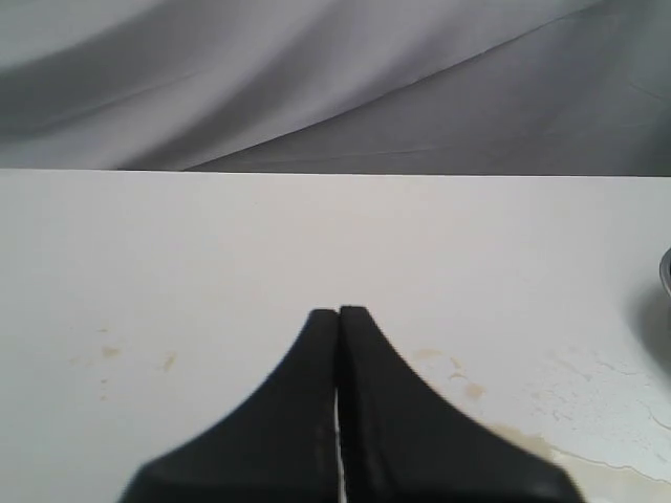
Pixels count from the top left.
- pixel (171, 438) z distance from camera (mm): 327
- pixel (471, 457) observed depth (mm): 62
- pixel (356, 65) distance from viewpoint (mm): 1055
- sensor-to-pixel (319, 119) distance (mm): 1115
- pixel (284, 180) camera distance (mm): 675
